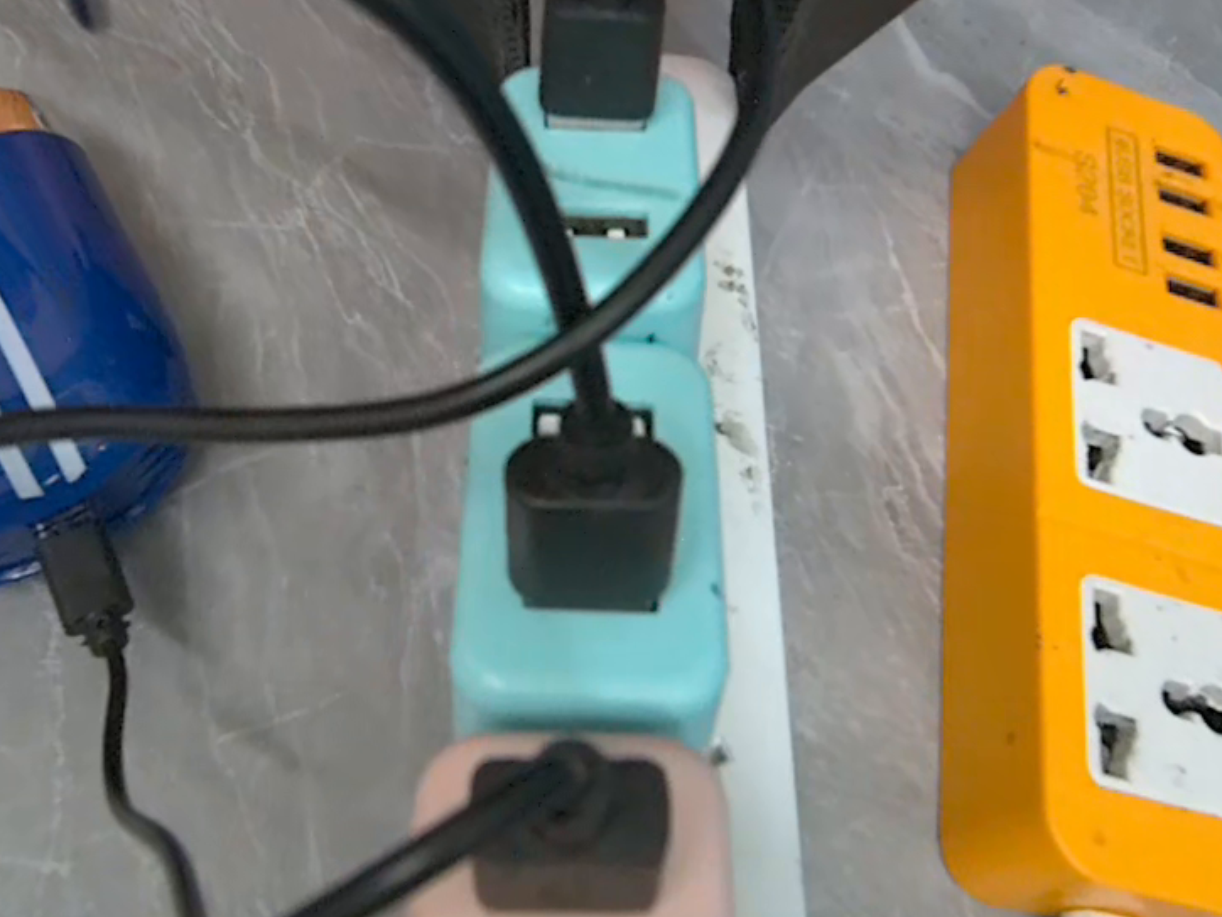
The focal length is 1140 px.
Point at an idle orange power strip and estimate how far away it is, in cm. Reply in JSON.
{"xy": [1123, 786], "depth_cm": 18.1}
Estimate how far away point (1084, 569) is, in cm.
19.5
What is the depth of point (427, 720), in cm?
19.0
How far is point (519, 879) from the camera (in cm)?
8.3
